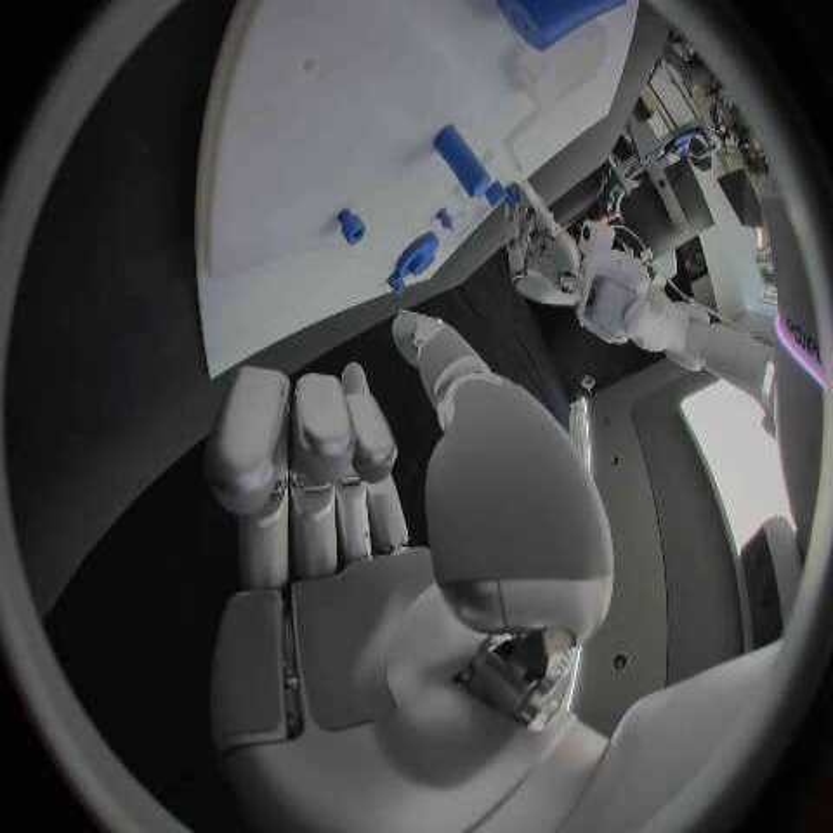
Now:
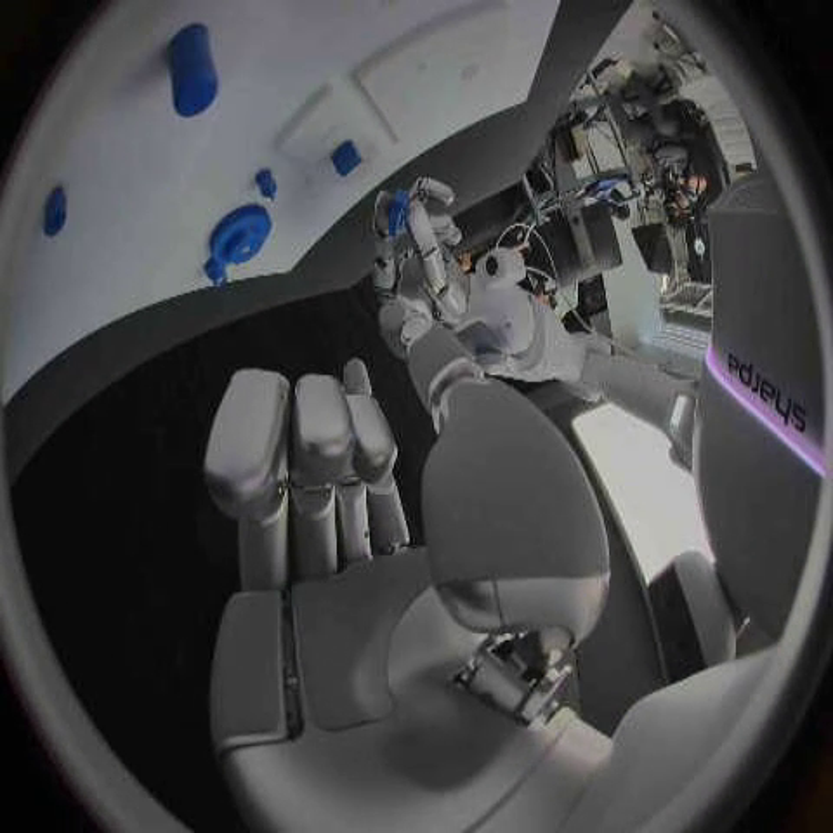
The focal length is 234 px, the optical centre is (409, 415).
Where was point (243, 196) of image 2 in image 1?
[425, 227]
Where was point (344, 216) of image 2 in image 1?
[475, 229]
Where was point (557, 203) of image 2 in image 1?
[641, 168]
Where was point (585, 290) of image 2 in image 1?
[684, 255]
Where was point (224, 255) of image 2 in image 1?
[408, 271]
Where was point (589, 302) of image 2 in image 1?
[689, 267]
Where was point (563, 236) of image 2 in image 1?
[652, 202]
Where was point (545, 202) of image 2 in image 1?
[629, 169]
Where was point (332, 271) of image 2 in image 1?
[455, 272]
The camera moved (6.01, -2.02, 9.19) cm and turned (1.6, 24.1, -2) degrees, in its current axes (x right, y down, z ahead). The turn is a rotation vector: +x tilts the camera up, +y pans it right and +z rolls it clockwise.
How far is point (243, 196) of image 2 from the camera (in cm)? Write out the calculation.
In image 1: (425, 227)
Lens distortion: too large to triangulate
Depth ≈ 12.7 cm
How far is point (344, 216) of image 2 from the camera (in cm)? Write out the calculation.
In image 1: (475, 229)
Lens distortion: too large to triangulate
Depth ≈ 27.2 cm
